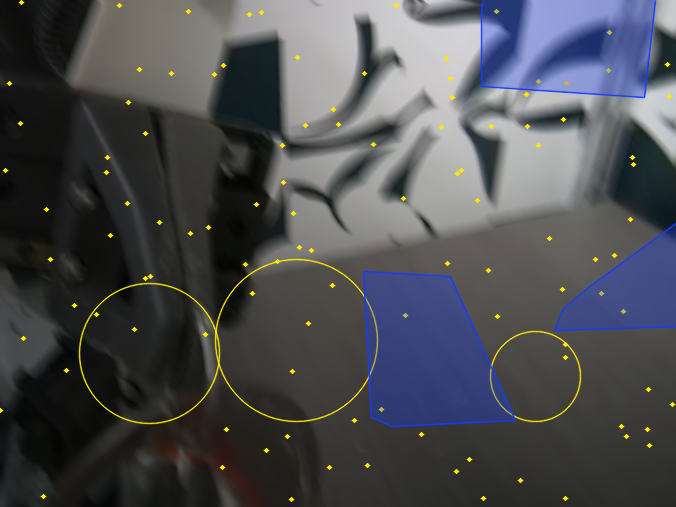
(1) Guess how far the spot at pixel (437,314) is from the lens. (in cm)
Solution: Estimated at 68.6 centimetres.
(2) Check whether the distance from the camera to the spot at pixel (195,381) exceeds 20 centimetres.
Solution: no
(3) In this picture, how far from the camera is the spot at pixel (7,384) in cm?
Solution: Roughly 37.1 centimetres.
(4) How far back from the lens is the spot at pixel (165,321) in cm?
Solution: Maybe 9.8 centimetres.
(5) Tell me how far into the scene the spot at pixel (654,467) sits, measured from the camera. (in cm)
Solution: The spot at pixel (654,467) sits about 56.0 centimetres away.
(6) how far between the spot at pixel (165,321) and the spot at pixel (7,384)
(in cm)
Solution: The distance is about 36.8 centimetres.
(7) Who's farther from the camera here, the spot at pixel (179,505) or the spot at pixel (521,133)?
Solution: The spot at pixel (521,133) is the farther one.
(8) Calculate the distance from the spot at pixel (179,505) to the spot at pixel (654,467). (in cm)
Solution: They're about 56.9 centimetres apart.
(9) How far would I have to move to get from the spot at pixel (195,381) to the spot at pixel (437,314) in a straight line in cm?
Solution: They're about 60.1 centimetres apart.
